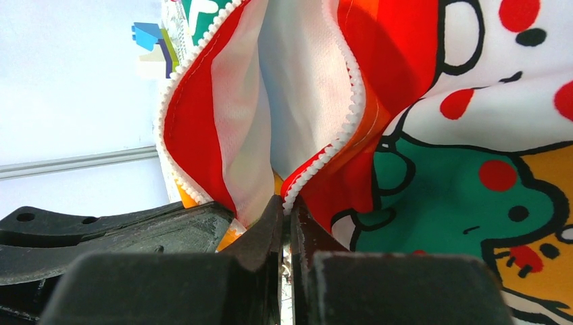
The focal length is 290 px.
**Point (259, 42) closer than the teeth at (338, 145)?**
No

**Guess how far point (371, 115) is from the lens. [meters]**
0.122 meters

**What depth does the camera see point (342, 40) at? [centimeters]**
13.5 centimeters

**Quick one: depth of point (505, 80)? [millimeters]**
84 millimeters

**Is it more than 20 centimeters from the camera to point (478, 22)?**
No

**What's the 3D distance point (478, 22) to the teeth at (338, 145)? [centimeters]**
6.0 centimeters

